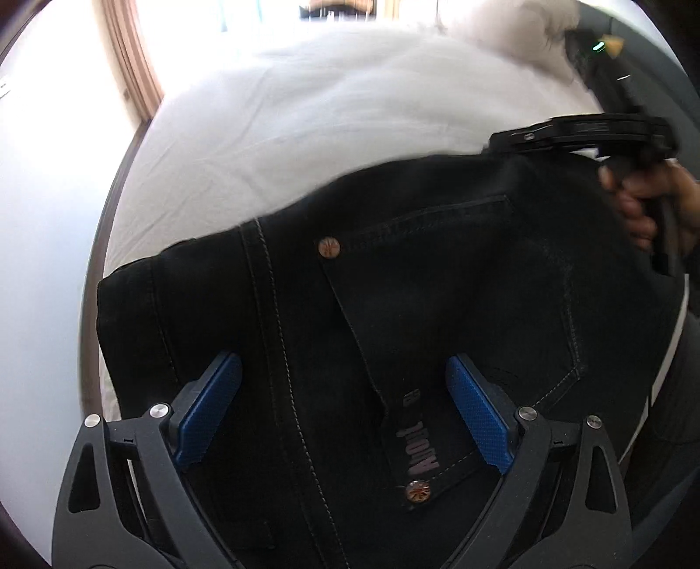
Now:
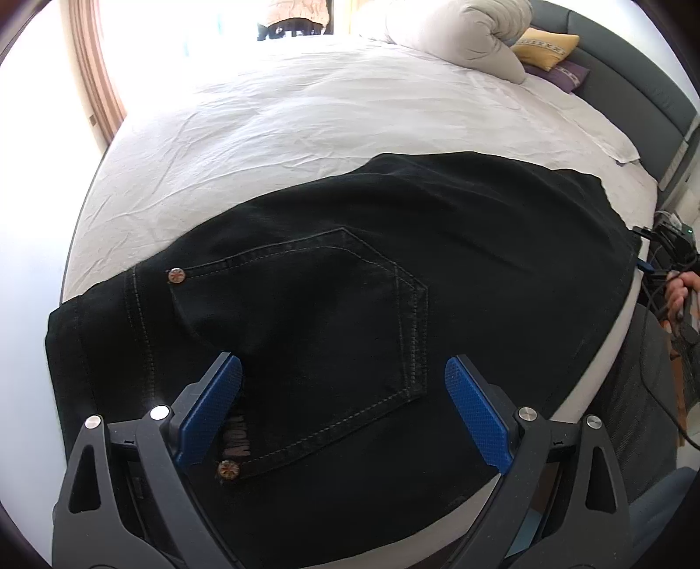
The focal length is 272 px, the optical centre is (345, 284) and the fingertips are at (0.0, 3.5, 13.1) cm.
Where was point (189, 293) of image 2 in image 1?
[346, 267]
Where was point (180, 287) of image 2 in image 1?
[335, 262]
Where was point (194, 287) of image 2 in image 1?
[353, 260]
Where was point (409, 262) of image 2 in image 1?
[559, 240]
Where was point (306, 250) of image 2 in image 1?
[478, 219]
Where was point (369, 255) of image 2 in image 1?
[526, 231]
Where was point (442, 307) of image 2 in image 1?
[585, 290]
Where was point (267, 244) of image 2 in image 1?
[438, 208]
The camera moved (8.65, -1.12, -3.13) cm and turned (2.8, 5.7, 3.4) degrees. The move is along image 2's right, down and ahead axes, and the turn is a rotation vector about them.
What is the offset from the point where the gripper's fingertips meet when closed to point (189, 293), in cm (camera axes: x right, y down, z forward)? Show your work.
Match in image 1: (346, 267)
Lens distortion: too large to triangulate
Depth by eye ≈ 14.6 cm
Right of the camera ≈ -9.5 cm
Down from the camera ≈ 0.5 cm
From the fingertips = (right, down, depth) - fingertips = (-9.5, 0.5, 14.6) - (0.0, 3.5, 13.1) = (-9.5, -3.0, 1.5) cm
Between the fingers? no
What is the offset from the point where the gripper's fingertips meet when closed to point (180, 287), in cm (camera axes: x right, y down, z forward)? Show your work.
Match in image 1: (335, 262)
Lens distortion: too large to triangulate
Depth by eye ≈ 14.5 cm
Right of the camera ≈ -10.1 cm
Down from the camera ≈ 0.2 cm
From the fingertips = (right, down, depth) - fingertips = (-10.1, 0.2, 14.5) - (0.0, 3.5, 13.1) = (-10.1, -3.3, 1.4) cm
Between the fingers? no
